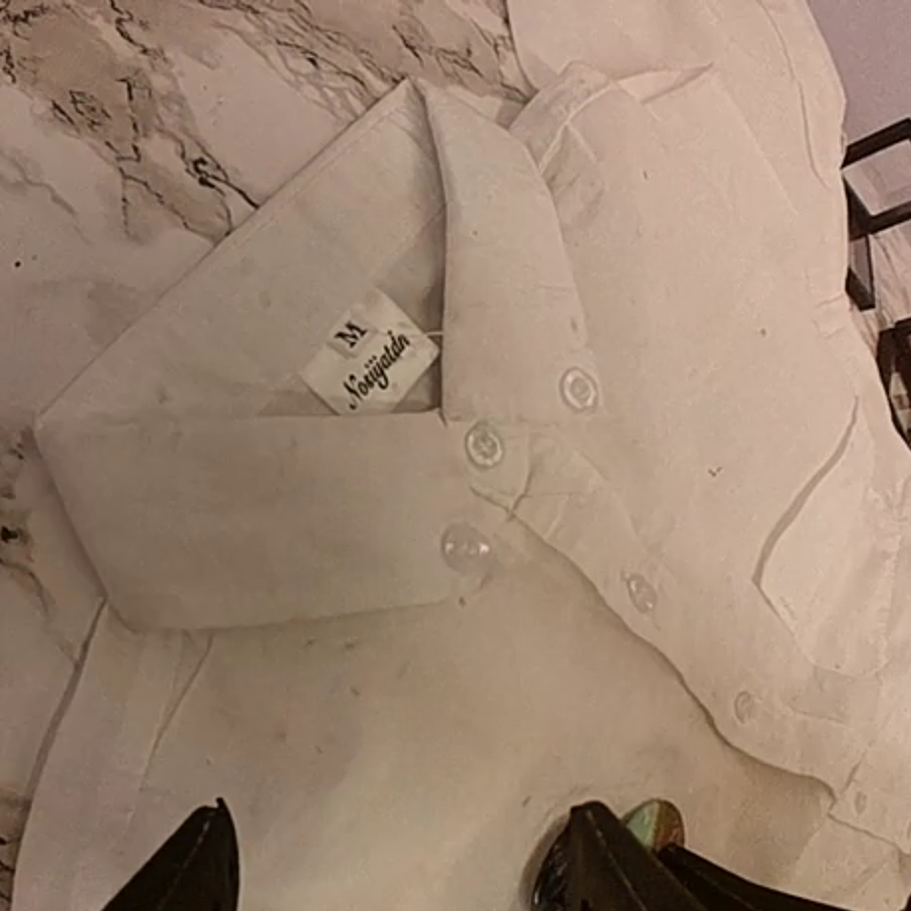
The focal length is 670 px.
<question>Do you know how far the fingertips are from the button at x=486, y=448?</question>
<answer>Something like 0.114 metres.</answer>
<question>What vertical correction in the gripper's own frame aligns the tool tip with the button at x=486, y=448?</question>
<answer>Go 0.021 metres up.</answer>
